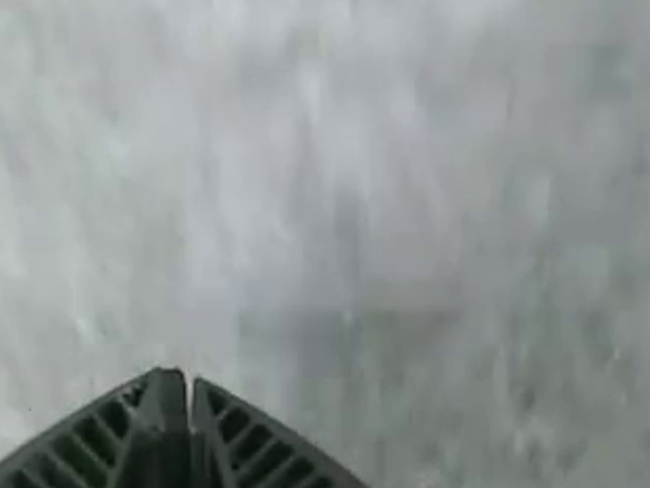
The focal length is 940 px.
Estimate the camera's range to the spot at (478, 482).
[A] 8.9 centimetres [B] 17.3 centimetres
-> [B]
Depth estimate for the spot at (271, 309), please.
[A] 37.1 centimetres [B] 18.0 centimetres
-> [B]
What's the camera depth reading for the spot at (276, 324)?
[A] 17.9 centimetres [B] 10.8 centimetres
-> [A]
